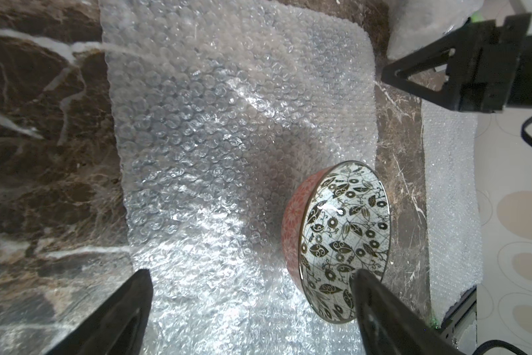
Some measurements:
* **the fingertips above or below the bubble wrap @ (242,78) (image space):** Below
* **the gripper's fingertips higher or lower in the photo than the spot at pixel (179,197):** Lower
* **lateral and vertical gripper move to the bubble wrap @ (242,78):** Left by 0.7 centimetres / up by 5.7 centimetres
